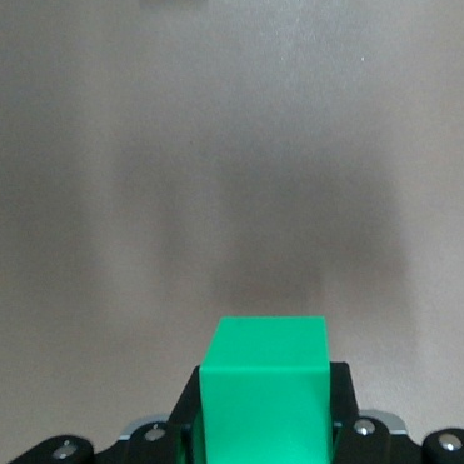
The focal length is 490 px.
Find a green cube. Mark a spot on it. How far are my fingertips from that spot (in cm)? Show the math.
Where the fingertips would meet: pixel (271, 389), depth ≈ 16.4 cm
Green cube: pixel (265, 368), depth ≈ 12.5 cm
Forward = object depth − fingertip depth = 12.5 − 16.4 = -3.9 cm
Right of the fingertips ≈ 0.1 cm
Down from the fingertips ≈ -2.0 cm
Distance = √(forward² + right² + down²) = √((-3.9)² + 0.1² + (-2.0)²) = 4.4 cm
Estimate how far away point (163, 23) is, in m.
0.242
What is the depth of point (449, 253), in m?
0.226
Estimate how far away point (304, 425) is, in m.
0.125
